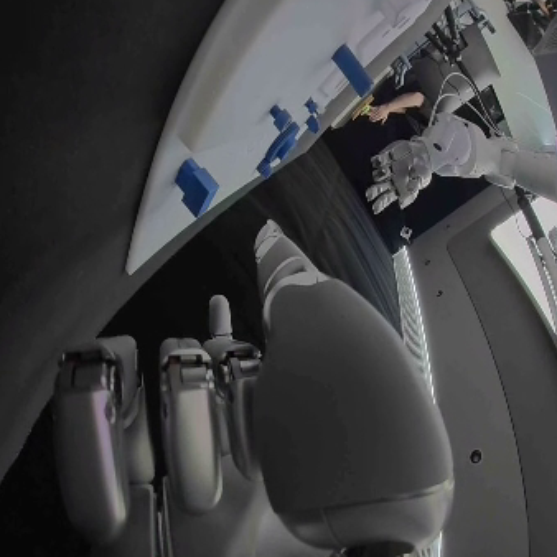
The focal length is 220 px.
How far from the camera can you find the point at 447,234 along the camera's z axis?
248.4 centimetres

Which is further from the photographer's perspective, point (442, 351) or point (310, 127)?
point (442, 351)

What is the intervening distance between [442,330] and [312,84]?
7.730 ft

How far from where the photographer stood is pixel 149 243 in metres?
0.164

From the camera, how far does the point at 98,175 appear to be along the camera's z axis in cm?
7.5

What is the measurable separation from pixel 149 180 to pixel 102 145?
0.146 feet

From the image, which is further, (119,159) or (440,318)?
(440,318)

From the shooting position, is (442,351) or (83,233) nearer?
(83,233)

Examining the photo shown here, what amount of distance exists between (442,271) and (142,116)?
2965 millimetres

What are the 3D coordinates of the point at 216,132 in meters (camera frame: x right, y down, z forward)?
(-0.032, -0.062, 0.107)

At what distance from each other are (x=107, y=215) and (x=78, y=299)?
55 millimetres

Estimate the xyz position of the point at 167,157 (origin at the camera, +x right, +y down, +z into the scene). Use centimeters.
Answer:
(-5.9, -5.4, 10.7)

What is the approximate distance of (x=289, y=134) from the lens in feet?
0.946

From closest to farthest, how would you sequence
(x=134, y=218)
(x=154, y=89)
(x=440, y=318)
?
(x=154, y=89), (x=134, y=218), (x=440, y=318)

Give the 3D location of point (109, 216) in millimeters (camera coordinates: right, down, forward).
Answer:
(-92, -30, 101)

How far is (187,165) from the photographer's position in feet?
0.418

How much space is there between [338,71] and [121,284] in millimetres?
312

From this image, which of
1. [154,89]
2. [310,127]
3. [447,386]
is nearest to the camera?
[154,89]

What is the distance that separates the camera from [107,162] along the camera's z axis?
7.6cm

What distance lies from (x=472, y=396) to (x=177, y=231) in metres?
1.994

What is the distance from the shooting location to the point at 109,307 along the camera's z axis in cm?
17.3

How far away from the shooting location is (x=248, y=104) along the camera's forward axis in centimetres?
11.2

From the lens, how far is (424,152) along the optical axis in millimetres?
387
